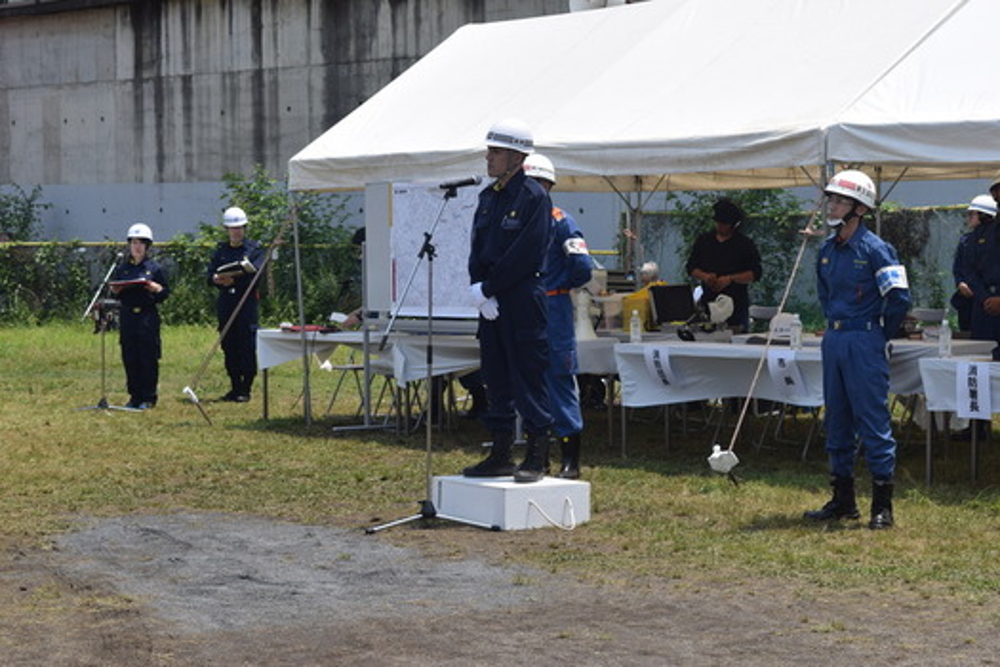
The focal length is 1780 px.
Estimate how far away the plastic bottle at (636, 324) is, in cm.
1245.3
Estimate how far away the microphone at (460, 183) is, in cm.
934.4
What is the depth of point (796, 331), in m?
11.406
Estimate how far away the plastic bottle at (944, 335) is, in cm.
1070.3
